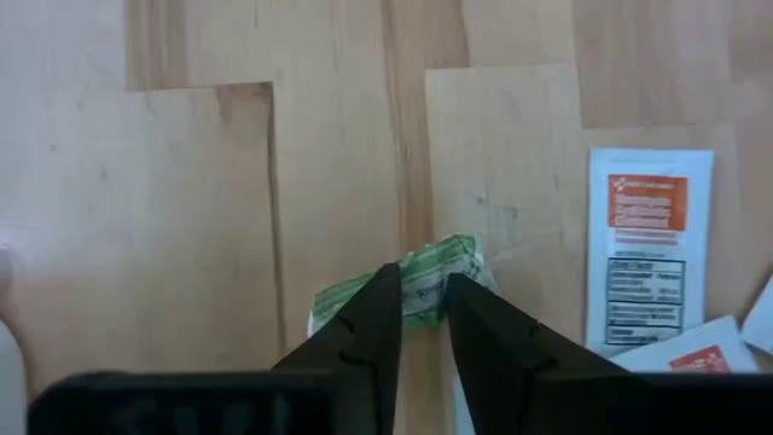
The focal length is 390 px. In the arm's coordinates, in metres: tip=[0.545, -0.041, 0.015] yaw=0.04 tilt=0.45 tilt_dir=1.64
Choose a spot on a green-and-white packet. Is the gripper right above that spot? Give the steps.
Green-and-white packet: at (449, 257)
Going straight down, the gripper lands at: (426, 287)
Offset right in the picture: about 0.005 m
Offset up in the picture: about 0.008 m
Picture right, in the arm's axes = (cos(yaw), sin(yaw)) = (cos(0.04), sin(0.04)) = (0.999, 0.040)
Picture up, in the arm's axes = (-sin(yaw), cos(yaw)) = (-0.040, 0.999)
Move = offset right * picture right + offset up * picture up = 0.005 * (0.999, 0.040) + 0.008 * (-0.040, 0.999) = (0.005, 0.008) m
Target = tip + move = (0.545, -0.041) + (0.005, 0.008) = (0.550, -0.033) m
Distance to move = sqrt(0.005^2 + 0.008^2) = 0.009 m
Lined up (within 0.02 m)? 0.009 < 0.02, so yes
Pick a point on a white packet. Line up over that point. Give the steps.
White packet: at (650, 183)
Going straight down, the gripper lands at: (426, 287)
Offset right in the picture: about 0.056 m
Offset up in the picture: about 0.026 m
Picture right, in the arm's axes = (cos(yaw), sin(yaw)) = (cos(0.04), sin(0.04)) = (0.999, 0.040)
Picture up, in the arm's axes = (-sin(yaw), cos(yaw)) = (-0.040, 0.999)
Move = offset right * picture right + offset up * picture up = 0.056 * (0.999, 0.040) + 0.026 * (-0.040, 0.999) = (0.055, 0.028) m
Target = tip + move = (0.545, -0.041) + (0.055, 0.028) = (0.600, -0.013) m
Distance to move = sqrt(0.055^2 + 0.028^2) = 0.062 m
Lined up already (within 0.02 m)? 0.062 >= 0.02, so no
